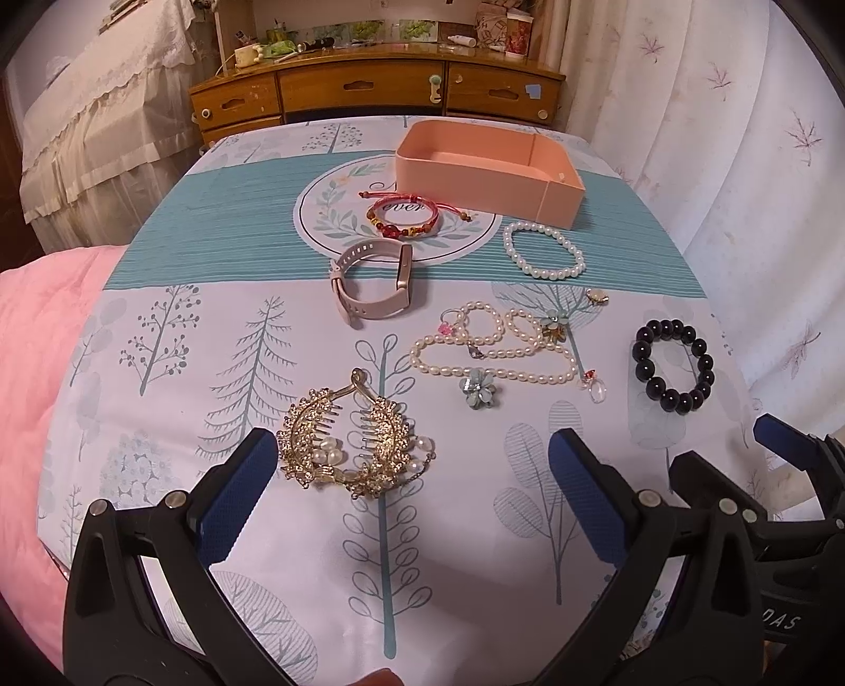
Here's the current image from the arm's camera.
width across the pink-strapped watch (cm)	5.3
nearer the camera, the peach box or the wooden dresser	peach box
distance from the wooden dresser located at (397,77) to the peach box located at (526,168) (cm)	66.1
